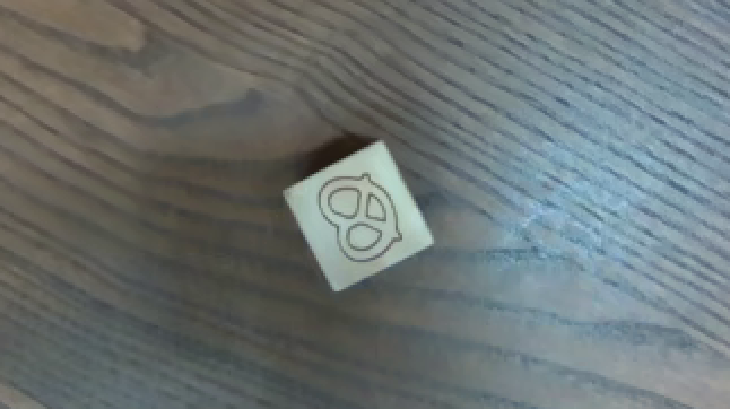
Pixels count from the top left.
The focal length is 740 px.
1. Could you tell me how far apart the point at x=141, y=279 and the point at x=28, y=211 really are?
A) 4.1 cm
B) 8.7 cm
C) 6.0 cm
A) 4.1 cm
2. Estimate the distance between the camera and the point at x=28, y=211.
A) 22.2 cm
B) 47.4 cm
A) 22.2 cm
3. dist the point at x=157, y=96 to the point at x=39, y=46?
A) 2.0 cm
B) 1.0 cm
C) 0.5 cm
D) 4.0 cm
D) 4.0 cm
4. Length of the straight line joining the point at x=570, y=193 and the point at x=362, y=209?
A) 6.8 cm
B) 11.2 cm
C) 30.9 cm
D) 18.6 cm
A) 6.8 cm
5. From the camera, how far is the point at x=362, y=209?
A) 28.2 cm
B) 12.9 cm
C) 41.8 cm
D) 19.1 cm
D) 19.1 cm
6. How far does the camera sit from the point at x=157, y=96?
A) 21.9 cm
B) 15.0 cm
A) 21.9 cm
